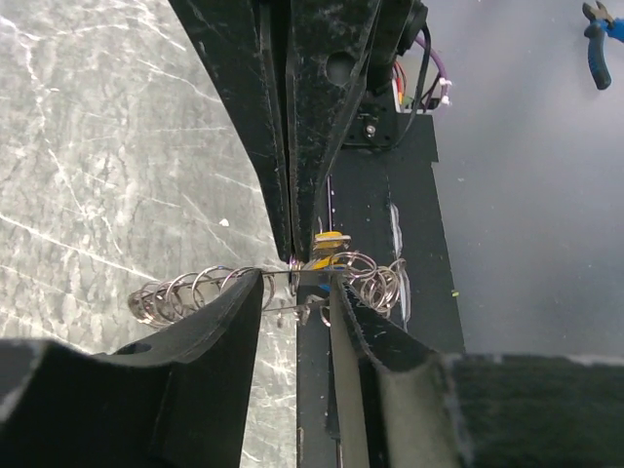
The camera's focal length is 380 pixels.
<question>For the log: distance between the point at x=223, y=380 and the point at x=267, y=293?
[1] 5.1 inches [2] 10.8 inches</question>
<answer>[2]</answer>
<question>For the log: distance between the point at x=563, y=384 and the point at x=428, y=125?
[1] 4.3 inches [2] 17.8 inches [3] 2.1 inches [4] 8.7 inches</question>
<answer>[2]</answer>
<question>For the log: distance between the point at x=171, y=331 and the point at x=59, y=227?
[1] 14.0 inches [2] 8.1 inches [3] 24.4 inches</question>
<answer>[1]</answer>
<question>Estimate how far from the lens the point at x=223, y=380 is.
[1] 3.5 inches [2] 2.0 inches</question>
<answer>[1]</answer>
<question>How far into the scene is the point at x=59, y=227, counting from the camera?
[1] 29.3 inches [2] 14.6 inches</question>
<answer>[2]</answer>
<question>what depth is the point at x=428, y=125 at
[1] 26.0 inches [2] 38.6 inches [3] 17.5 inches [4] 11.8 inches</question>
<answer>[3]</answer>
